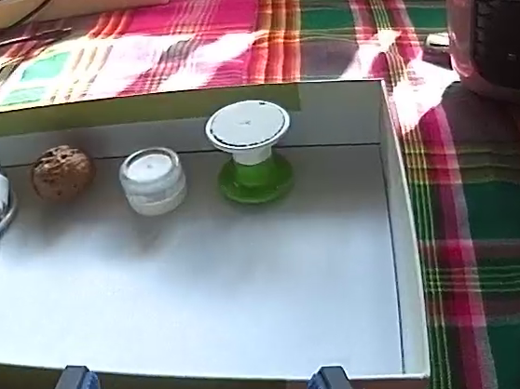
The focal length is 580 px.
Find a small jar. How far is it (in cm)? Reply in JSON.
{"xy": [153, 178], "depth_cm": 23.7}
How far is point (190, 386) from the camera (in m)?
0.148
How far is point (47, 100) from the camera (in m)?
0.343
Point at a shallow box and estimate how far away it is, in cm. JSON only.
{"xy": [214, 303], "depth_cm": 20.8}
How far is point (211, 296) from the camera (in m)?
0.210
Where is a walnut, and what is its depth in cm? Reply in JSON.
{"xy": [64, 169], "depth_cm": 24.8}
